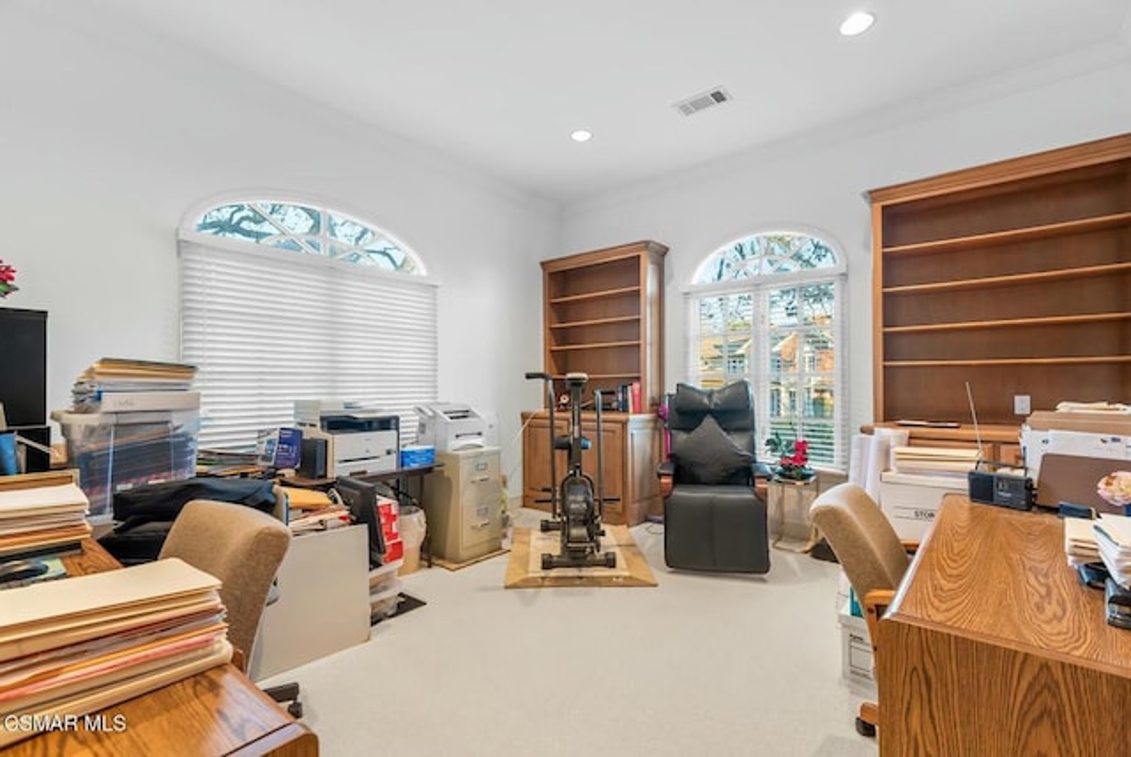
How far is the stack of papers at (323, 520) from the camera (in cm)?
242.6
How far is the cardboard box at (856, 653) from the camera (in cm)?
205.1
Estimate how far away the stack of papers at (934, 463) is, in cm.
242.4
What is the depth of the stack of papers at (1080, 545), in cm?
119.7
